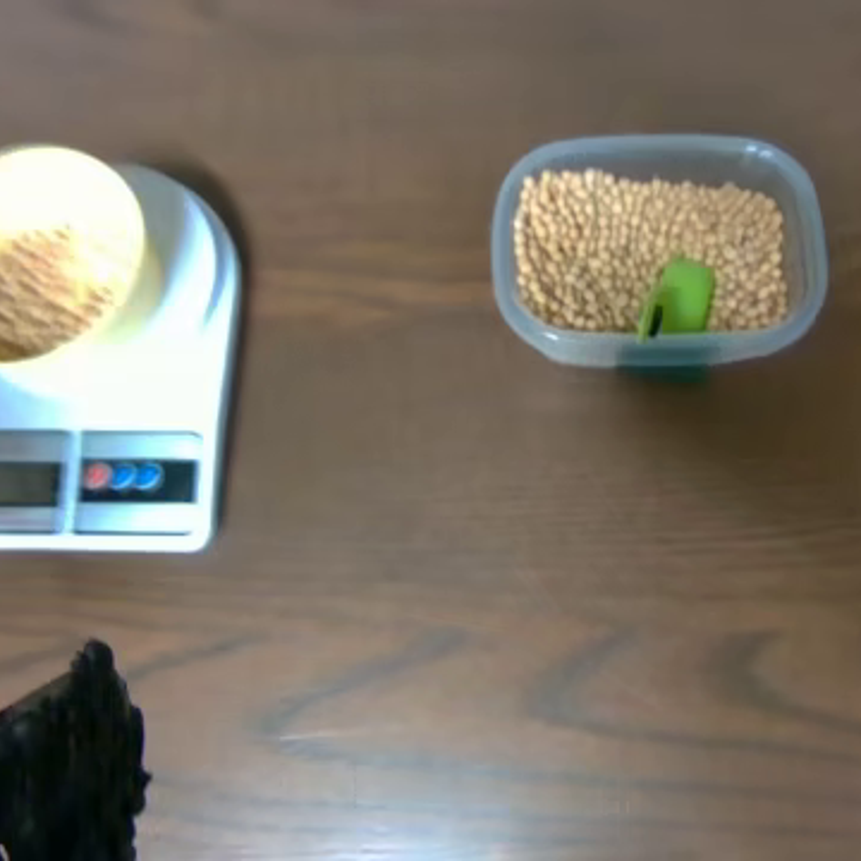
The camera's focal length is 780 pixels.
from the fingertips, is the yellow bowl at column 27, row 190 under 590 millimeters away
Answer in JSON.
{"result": true}

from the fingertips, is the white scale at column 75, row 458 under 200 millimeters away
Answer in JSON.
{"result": false}

